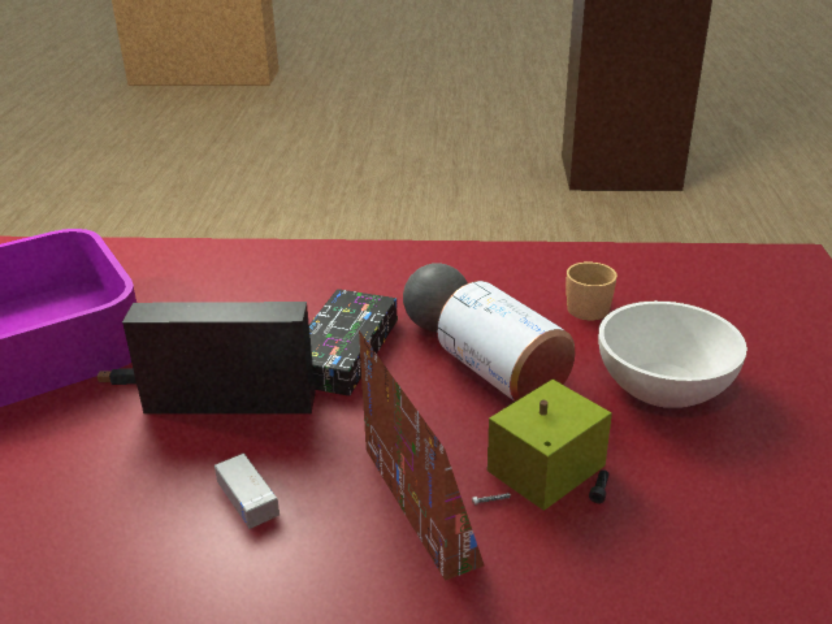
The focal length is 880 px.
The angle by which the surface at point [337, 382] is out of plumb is 0 deg.
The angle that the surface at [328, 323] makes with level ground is 0 deg.
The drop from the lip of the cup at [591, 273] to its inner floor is 3.5 cm.
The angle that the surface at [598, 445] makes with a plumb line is 0 deg.
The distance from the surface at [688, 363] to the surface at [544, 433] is 22.1 cm.
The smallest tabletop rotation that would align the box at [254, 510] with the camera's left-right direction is 57 deg.
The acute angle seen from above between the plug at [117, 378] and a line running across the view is 0 deg.
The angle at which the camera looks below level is 32 deg.
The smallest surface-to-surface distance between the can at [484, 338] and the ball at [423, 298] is 1.5 cm.
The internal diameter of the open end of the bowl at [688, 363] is 11.5 cm.
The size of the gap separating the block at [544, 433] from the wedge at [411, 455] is 4.7 cm.
